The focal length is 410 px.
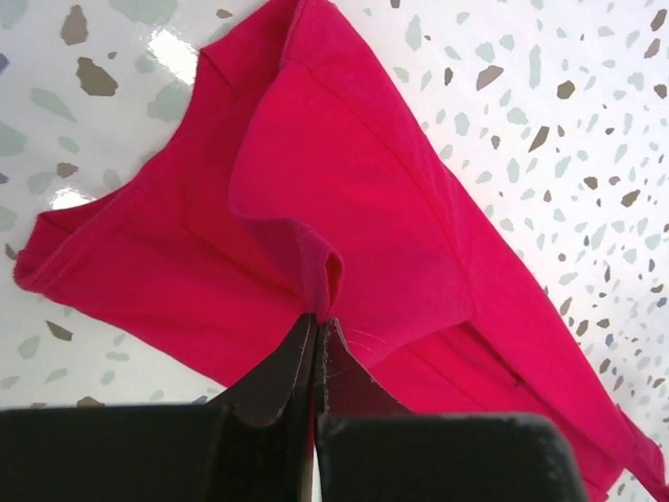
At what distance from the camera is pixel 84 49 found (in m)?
0.223

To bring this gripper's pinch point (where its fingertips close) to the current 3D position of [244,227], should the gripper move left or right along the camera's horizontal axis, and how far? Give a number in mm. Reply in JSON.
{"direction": "left", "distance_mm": 55}

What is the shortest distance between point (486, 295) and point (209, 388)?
232 millimetres

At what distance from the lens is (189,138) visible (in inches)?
9.82

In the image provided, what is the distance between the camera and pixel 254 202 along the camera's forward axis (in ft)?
0.876

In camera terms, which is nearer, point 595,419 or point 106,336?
point 106,336

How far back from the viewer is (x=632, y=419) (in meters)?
0.500

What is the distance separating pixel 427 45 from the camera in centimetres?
28.8

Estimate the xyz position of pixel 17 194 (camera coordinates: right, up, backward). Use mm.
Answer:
(-185, 34, -229)

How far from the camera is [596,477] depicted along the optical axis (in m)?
0.469

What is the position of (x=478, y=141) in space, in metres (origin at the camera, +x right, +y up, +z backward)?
(0.109, 0.090, -0.323)

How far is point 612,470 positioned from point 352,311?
1.344 ft

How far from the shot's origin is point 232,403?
0.073 meters

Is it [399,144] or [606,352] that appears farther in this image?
[606,352]

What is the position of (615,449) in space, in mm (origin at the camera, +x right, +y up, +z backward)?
(295, -210, -434)

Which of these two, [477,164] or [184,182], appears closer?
[184,182]

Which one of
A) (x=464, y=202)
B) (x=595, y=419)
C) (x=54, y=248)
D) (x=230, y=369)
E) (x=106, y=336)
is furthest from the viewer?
(x=595, y=419)

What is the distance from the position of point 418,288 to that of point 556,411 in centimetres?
22.4

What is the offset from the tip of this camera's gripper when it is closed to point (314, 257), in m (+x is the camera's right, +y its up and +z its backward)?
(-0.003, 0.023, -0.016)

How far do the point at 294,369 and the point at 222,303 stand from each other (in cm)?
20.2

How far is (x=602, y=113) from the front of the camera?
0.359m

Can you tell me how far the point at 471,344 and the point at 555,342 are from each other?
0.085 metres

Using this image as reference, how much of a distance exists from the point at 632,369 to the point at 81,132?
1.921ft

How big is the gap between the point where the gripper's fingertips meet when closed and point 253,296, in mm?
150

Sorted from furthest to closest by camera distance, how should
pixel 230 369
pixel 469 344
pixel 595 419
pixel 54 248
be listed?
pixel 595 419
pixel 469 344
pixel 230 369
pixel 54 248

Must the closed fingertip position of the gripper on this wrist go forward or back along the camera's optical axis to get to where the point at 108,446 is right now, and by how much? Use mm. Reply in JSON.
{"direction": "back", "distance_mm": 117}

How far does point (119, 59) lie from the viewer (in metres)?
0.229
